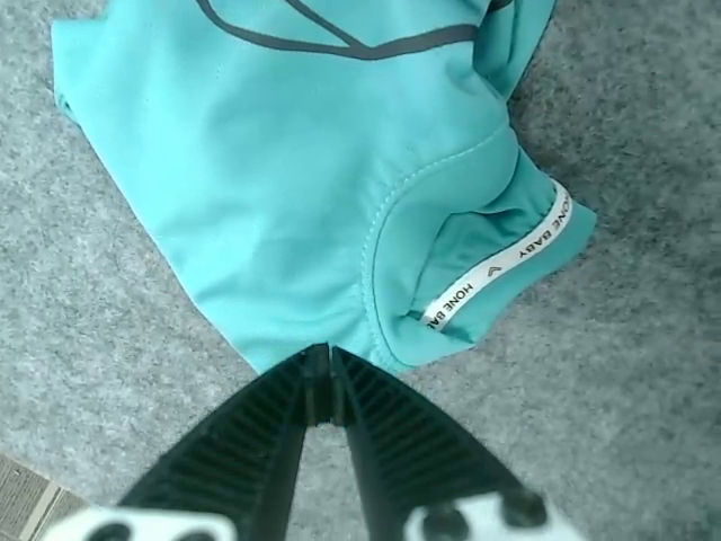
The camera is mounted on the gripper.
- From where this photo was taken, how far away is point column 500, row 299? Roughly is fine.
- Approximately 19 cm.
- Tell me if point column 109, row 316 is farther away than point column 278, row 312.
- Yes.
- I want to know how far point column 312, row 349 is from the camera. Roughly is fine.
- Approximately 13 cm.
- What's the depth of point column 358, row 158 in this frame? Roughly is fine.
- Approximately 16 cm.
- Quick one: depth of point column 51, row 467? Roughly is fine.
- Approximately 23 cm.
